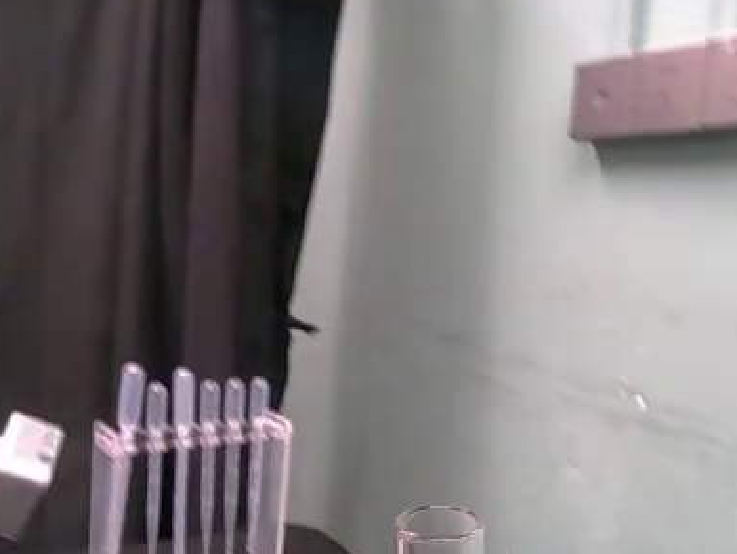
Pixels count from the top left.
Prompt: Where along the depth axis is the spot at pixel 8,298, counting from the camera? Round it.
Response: 116 centimetres

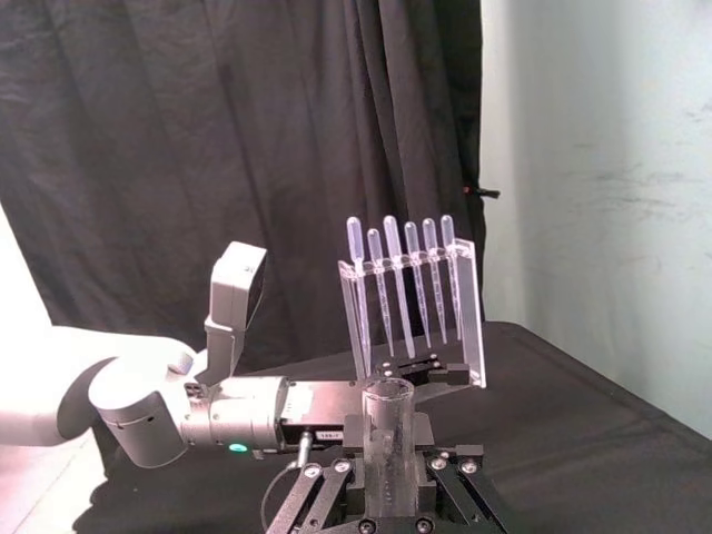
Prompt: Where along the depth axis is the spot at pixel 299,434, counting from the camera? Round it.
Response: 33 centimetres

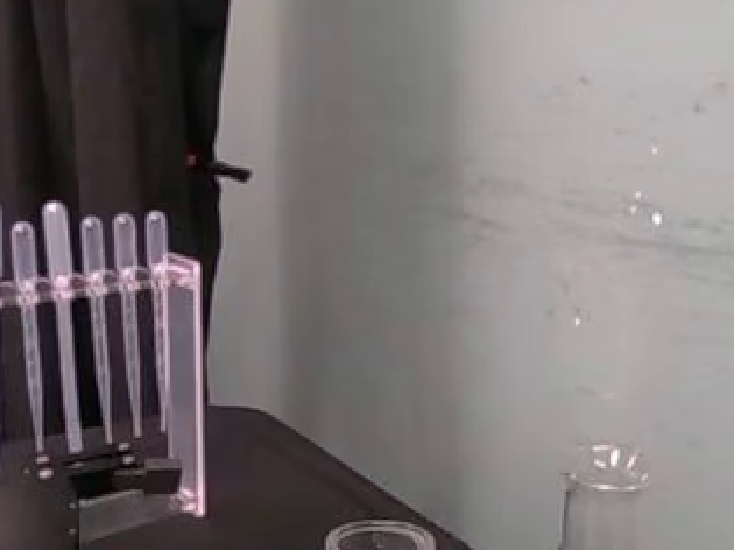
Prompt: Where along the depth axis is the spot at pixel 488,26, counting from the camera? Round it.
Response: 97 centimetres

